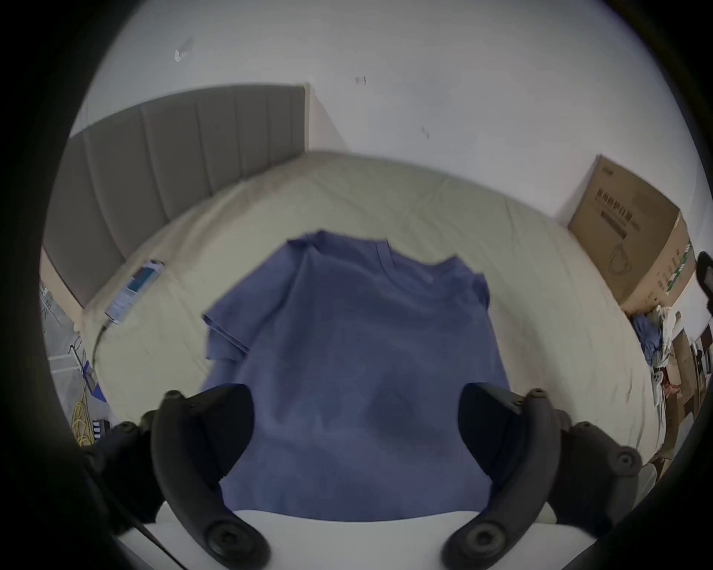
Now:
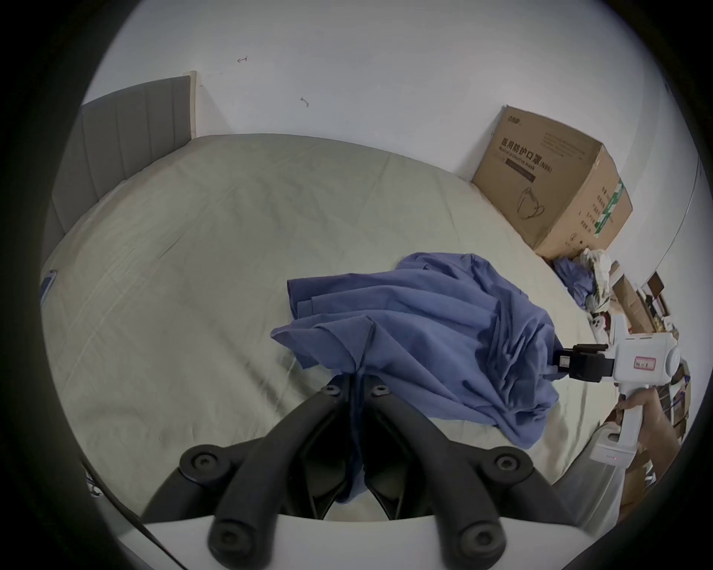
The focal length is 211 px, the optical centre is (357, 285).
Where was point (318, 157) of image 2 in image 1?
[454, 196]
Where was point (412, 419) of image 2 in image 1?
on the gripper
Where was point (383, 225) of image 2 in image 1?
[535, 285]
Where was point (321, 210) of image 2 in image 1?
[491, 264]
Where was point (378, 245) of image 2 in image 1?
[538, 305]
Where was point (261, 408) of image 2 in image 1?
hidden
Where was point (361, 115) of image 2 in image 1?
[478, 153]
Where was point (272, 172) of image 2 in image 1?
[428, 210]
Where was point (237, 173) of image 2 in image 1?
[394, 205]
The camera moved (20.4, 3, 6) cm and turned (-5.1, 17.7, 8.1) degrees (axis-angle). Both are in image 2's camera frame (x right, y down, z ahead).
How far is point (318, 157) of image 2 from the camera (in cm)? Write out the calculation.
Same point in image 1: (454, 196)
Lens distortion: too large to triangulate
Estimated depth ≈ 58.5 cm
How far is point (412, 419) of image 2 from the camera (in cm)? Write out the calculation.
Same point in image 1: it moves with the camera, so can't triangulate
Estimated depth ≈ 6.7 cm
